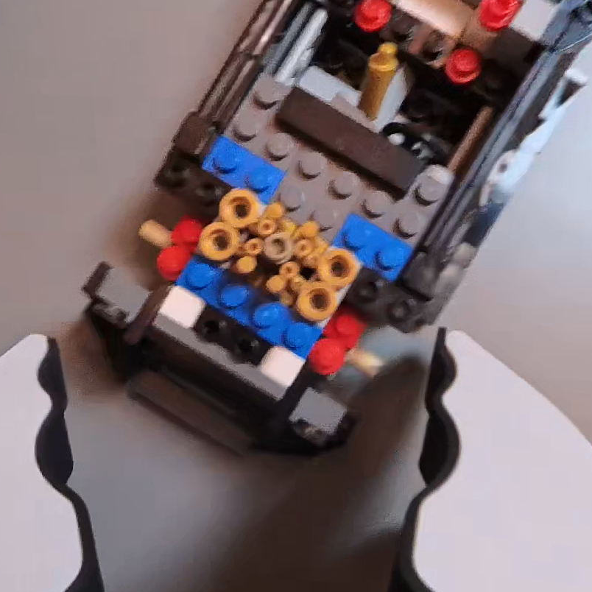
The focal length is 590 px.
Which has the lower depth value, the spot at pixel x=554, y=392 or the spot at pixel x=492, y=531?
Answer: the spot at pixel x=492, y=531
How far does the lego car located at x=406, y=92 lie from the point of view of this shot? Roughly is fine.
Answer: 6 inches
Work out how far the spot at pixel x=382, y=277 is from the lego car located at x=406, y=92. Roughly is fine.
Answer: 2 inches
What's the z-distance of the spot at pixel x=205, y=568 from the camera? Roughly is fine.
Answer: 6 inches
